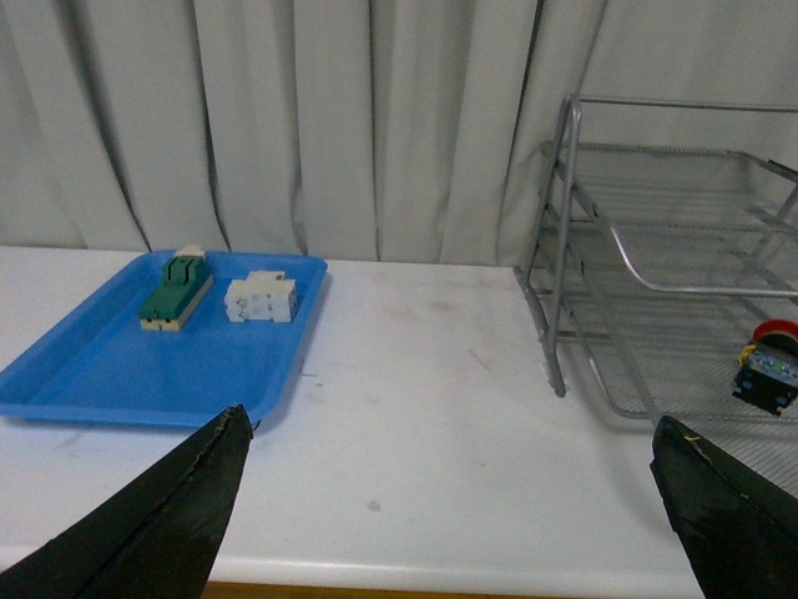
direction to move the white terminal block at (264, 296) to reach the rack at (630, 262), left or right: right
For the white terminal block at (264, 296) to end up where the blue tray at (97, 368) is, the camera-frame move is 0.158 metres left, 0.077 metres down and 0.071 metres back.
In image terms, the vertical direction the rack at (630, 262) must move to reach the blue tray at (97, 368) is down.
